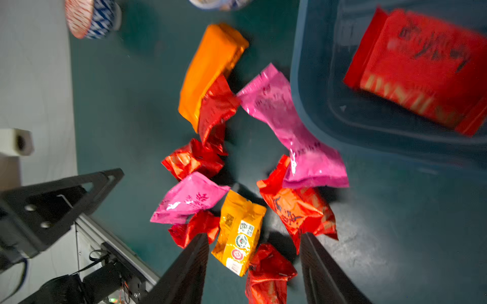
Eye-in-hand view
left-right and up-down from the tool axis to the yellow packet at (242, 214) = 0.4 cm left / 7.0 cm down.
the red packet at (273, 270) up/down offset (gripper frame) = 10.6 cm down.
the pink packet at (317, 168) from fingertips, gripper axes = 6.2 cm right / 0.8 cm up / 6.4 cm forward.
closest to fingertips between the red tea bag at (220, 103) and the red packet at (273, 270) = The red packet.
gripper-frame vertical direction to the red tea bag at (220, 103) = Up.
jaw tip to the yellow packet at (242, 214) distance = 11.4 cm.
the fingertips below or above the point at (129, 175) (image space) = Below.
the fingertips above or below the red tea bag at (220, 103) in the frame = Below.
